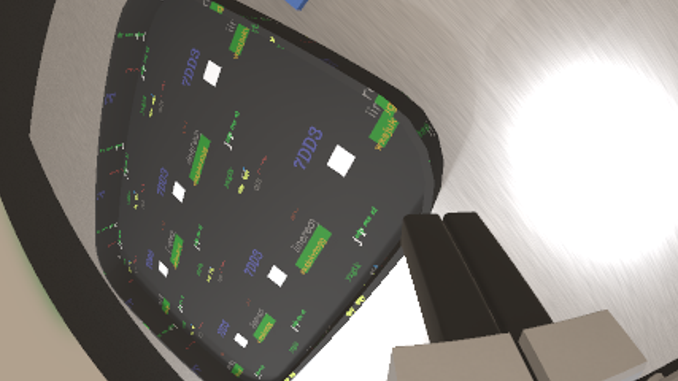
Along the gripper's pointing direction, how far is the fingertip plane from the tray at pixel <248, 184> in centimetres? A rough figure will do. 8
Estimate how far the tray at pixel <248, 184> sits to the left or right of the gripper tips. Answer in centimetres. A rough figure will do. Count right as positive. -8
Please give the horizontal and the vertical move that line up the jaws with point <631, 26>. Answer in centimetres. A rough figure will do. Count right and down as positive. (+8, -7)
What is the distance between the camera and point <631, 26> in centimetres? A rough figure will do. 9
